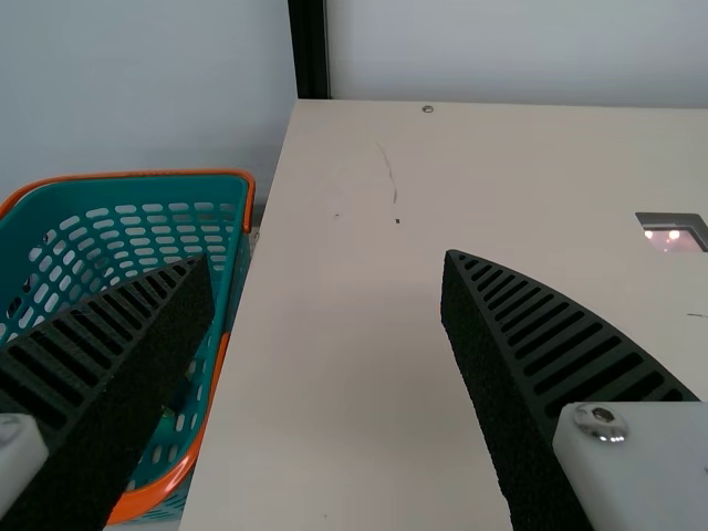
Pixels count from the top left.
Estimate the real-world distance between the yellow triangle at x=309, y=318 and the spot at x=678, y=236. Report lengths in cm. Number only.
no yellow triangle in this image

